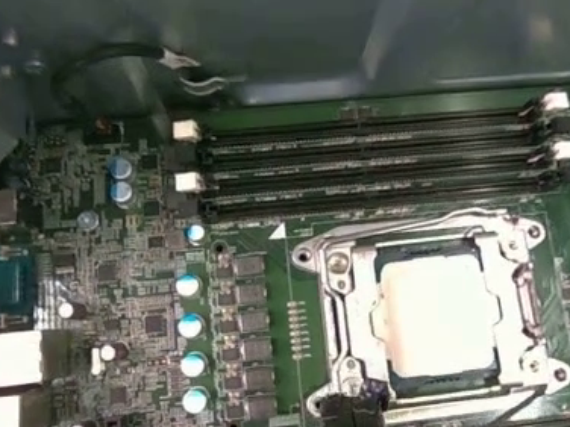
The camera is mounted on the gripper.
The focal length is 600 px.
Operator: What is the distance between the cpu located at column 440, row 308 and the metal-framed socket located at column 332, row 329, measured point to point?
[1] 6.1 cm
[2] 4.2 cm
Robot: 2
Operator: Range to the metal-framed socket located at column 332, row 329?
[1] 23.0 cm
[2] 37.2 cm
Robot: 1
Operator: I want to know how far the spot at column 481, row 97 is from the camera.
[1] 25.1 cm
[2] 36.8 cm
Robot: 1
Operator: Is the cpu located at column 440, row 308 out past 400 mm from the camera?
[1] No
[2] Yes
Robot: 1
